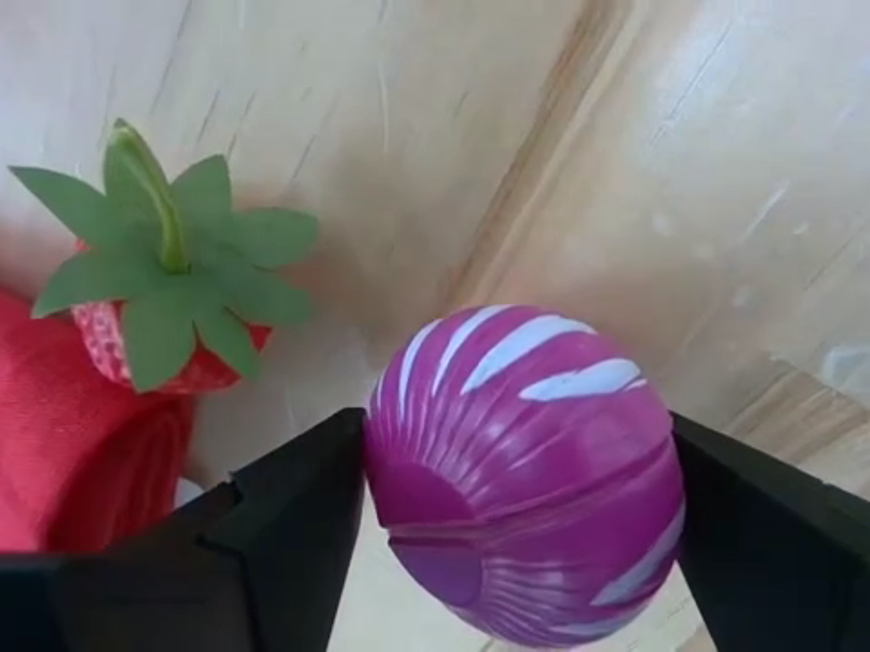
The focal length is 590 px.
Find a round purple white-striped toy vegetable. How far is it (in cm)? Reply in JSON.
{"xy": [524, 464], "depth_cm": 7.9}
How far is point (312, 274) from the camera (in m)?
0.121
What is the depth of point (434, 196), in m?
0.115
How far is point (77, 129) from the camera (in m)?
0.111
